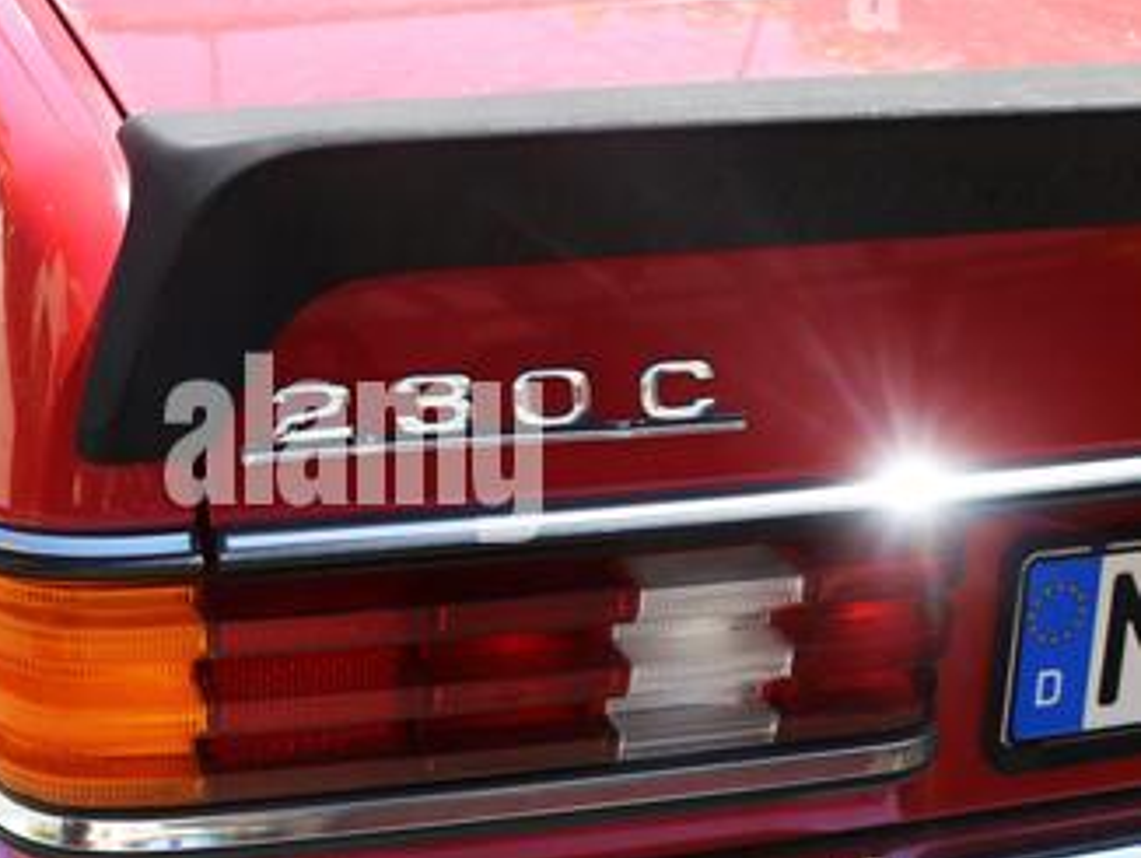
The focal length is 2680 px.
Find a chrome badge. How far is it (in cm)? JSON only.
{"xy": [488, 411], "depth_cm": 121.1}
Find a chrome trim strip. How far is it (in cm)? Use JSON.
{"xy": [421, 803], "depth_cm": 129.1}
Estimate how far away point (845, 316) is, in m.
1.239
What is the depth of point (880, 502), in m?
1.276
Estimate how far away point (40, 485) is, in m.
1.215
